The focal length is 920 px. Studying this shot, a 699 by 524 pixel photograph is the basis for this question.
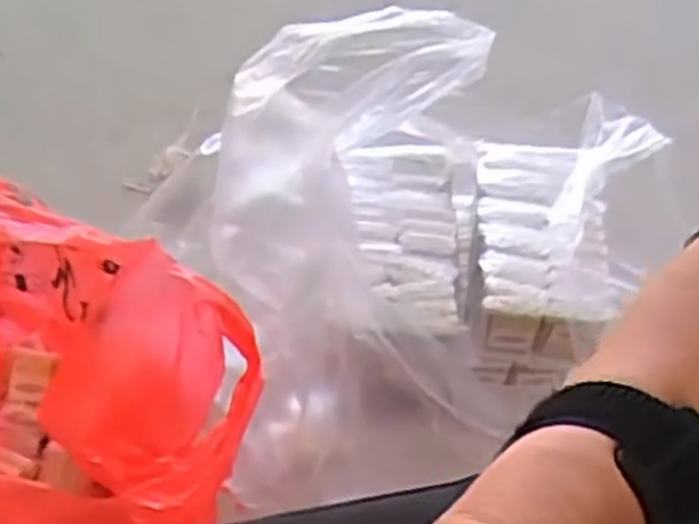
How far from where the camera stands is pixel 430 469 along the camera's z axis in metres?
0.91

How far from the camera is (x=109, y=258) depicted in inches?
33.04

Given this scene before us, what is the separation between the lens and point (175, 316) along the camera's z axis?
0.81m

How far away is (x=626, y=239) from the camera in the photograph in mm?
1372

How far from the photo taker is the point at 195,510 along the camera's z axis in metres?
0.70

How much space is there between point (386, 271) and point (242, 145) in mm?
223

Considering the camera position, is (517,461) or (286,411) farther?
(286,411)

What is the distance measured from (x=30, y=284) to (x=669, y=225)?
935 mm

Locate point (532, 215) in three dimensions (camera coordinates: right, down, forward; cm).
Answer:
(16.7, -4.3, 87.6)

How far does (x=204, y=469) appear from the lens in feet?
2.35

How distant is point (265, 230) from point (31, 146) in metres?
0.55

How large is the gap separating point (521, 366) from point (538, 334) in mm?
62

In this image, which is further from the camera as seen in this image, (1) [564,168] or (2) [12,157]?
(2) [12,157]

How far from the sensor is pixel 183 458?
2.443 ft

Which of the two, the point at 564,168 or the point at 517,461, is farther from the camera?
the point at 564,168

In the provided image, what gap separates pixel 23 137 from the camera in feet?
4.13

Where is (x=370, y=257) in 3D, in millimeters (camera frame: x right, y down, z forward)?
(18, -4, 844)

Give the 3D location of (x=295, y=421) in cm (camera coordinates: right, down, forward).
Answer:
(-5.5, 16.3, 93.5)

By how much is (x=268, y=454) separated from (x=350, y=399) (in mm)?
120

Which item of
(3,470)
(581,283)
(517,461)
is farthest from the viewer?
(3,470)

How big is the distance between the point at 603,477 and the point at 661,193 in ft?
4.00

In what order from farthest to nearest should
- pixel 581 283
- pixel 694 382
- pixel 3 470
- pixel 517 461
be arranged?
pixel 3 470 → pixel 581 283 → pixel 694 382 → pixel 517 461

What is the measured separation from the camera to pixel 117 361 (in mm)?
820
